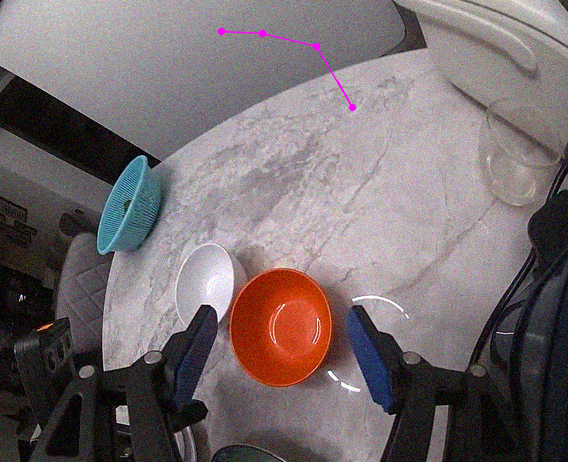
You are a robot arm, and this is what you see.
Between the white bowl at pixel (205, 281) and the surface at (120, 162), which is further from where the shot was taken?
The surface at (120, 162) is the more distant one.
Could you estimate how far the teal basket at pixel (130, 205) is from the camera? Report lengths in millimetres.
I'd estimate 418 mm.
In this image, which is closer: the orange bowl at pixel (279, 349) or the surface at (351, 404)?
It looks like the surface at (351, 404) is nearer.
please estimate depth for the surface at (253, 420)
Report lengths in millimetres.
The depth is 230 mm.
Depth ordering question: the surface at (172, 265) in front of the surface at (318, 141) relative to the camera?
no
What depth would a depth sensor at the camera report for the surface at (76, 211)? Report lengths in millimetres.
Roughly 1627 mm from the viewpoint.
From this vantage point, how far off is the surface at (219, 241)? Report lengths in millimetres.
364 mm or so.
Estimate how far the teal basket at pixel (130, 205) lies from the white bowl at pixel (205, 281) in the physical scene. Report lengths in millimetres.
247 mm
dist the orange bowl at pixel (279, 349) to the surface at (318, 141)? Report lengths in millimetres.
About 275 mm.
